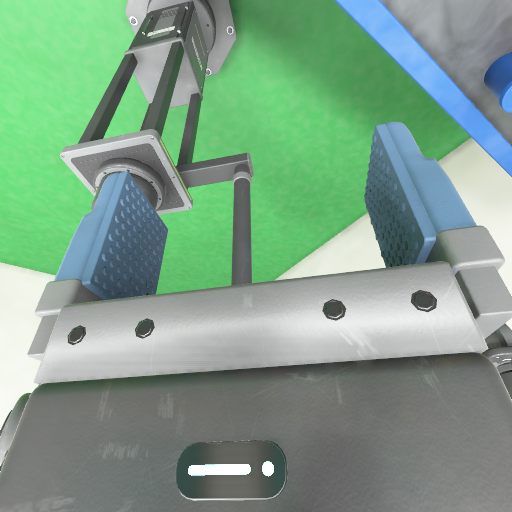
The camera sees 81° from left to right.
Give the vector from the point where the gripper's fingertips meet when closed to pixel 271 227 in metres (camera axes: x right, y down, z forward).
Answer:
(0.111, -0.173, 1.989)

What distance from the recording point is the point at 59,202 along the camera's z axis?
1.870 meters

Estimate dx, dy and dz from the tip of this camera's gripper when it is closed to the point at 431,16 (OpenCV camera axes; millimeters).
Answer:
(257, -319, 306)

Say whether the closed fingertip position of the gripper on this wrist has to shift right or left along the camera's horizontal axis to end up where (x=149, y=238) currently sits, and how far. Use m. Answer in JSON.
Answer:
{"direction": "left", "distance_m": 0.045}

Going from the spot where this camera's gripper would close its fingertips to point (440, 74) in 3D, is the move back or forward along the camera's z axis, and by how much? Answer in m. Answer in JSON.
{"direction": "forward", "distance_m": 0.355}

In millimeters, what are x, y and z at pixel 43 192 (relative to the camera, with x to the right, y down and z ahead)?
(-1286, -384, 1800)

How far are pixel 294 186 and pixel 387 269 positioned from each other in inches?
71.11

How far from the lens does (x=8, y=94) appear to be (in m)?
1.327

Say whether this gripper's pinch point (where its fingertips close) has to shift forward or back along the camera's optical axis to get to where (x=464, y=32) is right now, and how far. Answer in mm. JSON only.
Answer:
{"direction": "forward", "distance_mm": 323}

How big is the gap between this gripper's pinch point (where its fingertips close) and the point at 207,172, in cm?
51.1

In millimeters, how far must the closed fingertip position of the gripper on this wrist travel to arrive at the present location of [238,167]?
485

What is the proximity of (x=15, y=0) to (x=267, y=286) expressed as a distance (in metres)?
1.606

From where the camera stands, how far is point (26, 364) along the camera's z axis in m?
2.167

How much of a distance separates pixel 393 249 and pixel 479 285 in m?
0.037

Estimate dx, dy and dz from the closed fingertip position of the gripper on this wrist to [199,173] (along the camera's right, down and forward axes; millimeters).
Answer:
(-115, -139, 483)

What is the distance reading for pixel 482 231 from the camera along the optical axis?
0.072m

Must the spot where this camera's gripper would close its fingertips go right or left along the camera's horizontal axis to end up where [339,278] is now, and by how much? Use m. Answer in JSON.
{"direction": "right", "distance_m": 0.020}

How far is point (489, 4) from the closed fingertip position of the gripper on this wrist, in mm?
554

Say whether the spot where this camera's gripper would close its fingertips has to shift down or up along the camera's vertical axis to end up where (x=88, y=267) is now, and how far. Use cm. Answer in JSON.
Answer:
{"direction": "down", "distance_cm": 3.4}

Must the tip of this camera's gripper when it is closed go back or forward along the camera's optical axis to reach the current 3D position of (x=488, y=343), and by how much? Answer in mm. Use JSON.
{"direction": "forward", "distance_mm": 157}
